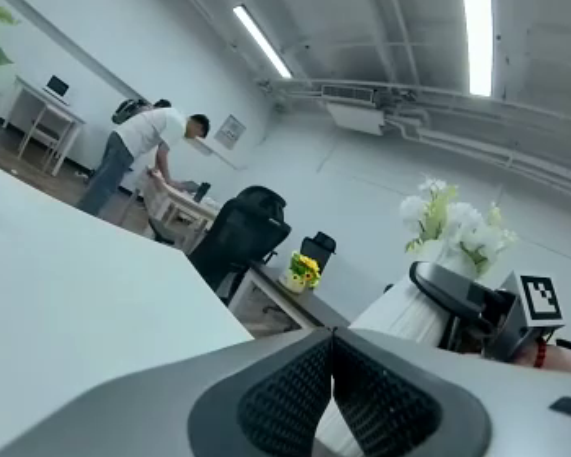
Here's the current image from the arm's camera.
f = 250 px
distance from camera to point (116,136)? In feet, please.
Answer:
5.8 feet
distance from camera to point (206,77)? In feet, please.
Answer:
12.7 feet
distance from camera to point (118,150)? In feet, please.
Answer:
5.9 feet
